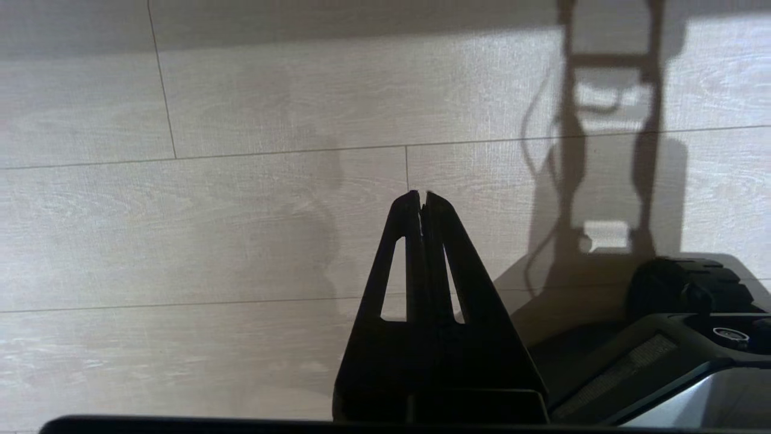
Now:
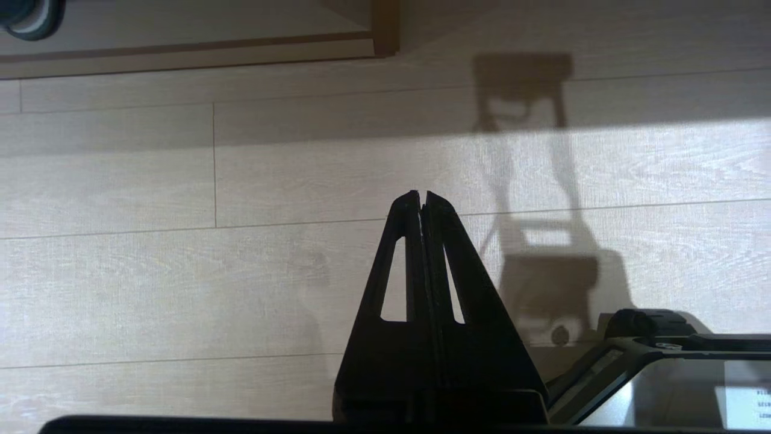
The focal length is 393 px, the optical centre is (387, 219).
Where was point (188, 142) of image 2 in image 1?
[122, 45]
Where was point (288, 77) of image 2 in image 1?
out of view
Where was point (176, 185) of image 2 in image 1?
[117, 104]
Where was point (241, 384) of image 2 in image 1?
[229, 329]
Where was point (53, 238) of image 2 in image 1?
out of view
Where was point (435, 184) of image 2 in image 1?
[445, 102]
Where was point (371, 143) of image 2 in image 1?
[364, 45]
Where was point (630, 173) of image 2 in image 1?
[700, 86]
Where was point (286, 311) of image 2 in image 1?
[270, 255]
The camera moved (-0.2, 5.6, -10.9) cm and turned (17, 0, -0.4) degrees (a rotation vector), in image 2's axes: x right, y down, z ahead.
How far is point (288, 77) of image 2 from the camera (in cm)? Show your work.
Match in image 1: out of view, so can't triangulate
Depth by eye ≈ 60.6 cm
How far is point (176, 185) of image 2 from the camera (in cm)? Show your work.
Match in image 1: (117, 104)
Lens distortion: small
Corrected for the turn = (117, 104) rotated by (-17, 0, 0.4) degrees = (128, 222)
Parallax in x = 128 − 176 = -48 px
Pixels from centre = 128 − 387 = -259 px
Depth = (focal length × move right − pixels from centre × move ahead) / parallax = (393 × (-0.2) − (-259) × (-10.9)) / (-48) = (-78.6 − 2823.1) / (-48) = -2901.7 / (-48) = 60.5 cm
